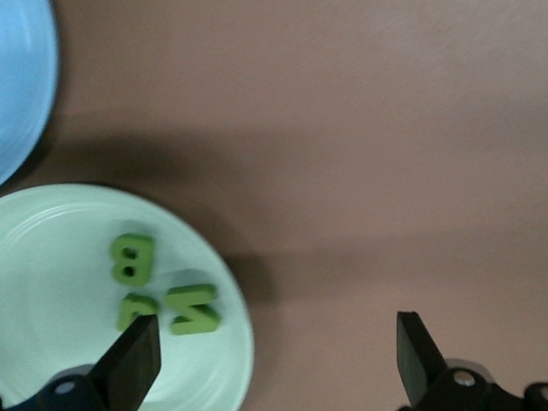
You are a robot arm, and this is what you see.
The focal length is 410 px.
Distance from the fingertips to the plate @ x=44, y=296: nineteen centimetres.
